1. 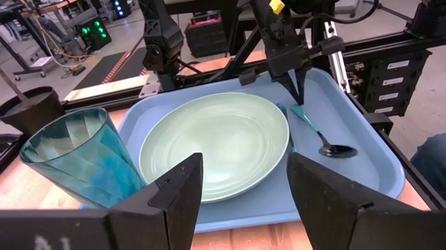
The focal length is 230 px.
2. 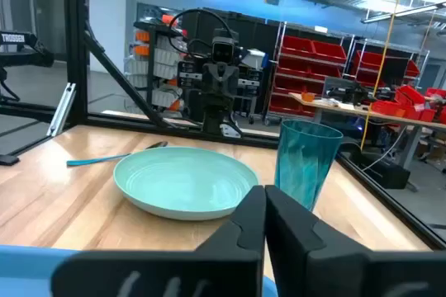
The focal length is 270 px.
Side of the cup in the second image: right.
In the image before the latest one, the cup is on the left.
